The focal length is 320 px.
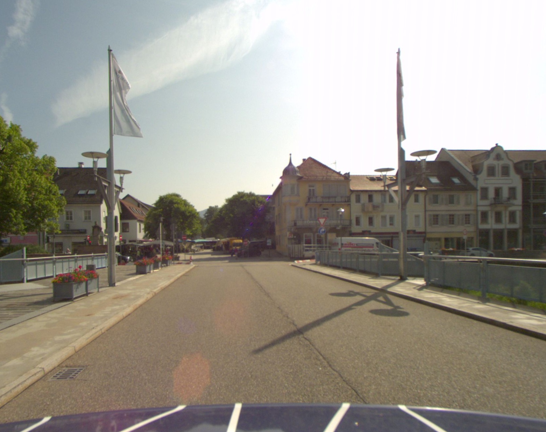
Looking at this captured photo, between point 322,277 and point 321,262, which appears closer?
point 322,277

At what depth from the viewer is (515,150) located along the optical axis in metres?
58.5

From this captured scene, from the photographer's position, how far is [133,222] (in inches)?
2098

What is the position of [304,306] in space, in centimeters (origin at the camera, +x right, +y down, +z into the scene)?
(79, 241, 838)

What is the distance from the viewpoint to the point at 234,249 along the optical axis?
1918 inches

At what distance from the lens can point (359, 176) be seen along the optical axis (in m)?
51.0

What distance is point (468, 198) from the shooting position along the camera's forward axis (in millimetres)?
48988

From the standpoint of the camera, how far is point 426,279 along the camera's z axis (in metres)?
10.9

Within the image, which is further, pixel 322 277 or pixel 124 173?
pixel 322 277

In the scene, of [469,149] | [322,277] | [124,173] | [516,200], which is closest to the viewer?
[124,173]

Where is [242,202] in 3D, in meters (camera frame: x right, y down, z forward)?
(-4.82, -1.87, 47.91)

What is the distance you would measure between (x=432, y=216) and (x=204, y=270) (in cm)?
3848

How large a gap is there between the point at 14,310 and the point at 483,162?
187ft

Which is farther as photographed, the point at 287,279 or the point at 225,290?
the point at 287,279

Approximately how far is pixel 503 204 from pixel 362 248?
83.2 feet

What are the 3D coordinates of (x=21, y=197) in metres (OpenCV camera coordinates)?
(-17.98, -1.34, 21.00)

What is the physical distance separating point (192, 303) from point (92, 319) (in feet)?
9.62

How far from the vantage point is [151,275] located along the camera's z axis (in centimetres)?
1572

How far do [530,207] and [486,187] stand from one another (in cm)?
869

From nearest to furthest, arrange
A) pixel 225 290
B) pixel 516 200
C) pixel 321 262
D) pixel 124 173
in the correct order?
pixel 225 290, pixel 124 173, pixel 321 262, pixel 516 200

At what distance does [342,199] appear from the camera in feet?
147

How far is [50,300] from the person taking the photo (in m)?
8.64

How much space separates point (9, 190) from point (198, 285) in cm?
1785
